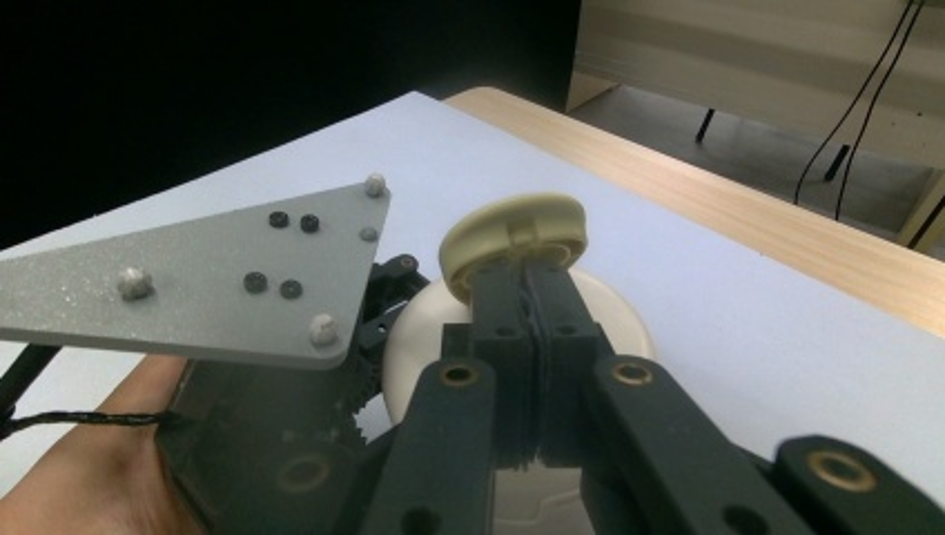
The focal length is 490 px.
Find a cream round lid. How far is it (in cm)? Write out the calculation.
Pixel: (513, 228)
Opposite edges: (439, 266), (584, 216)
Apparent size = √((584 − 439)² + (266 − 216)²) = 153 px
Actual size ≈ 3.4 cm
Distance from the camera = focal length × actual size / apparent size = 490 × 3.4 / 153 = 10.9 cm
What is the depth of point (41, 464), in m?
0.134
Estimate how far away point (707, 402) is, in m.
0.242
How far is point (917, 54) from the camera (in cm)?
99.8
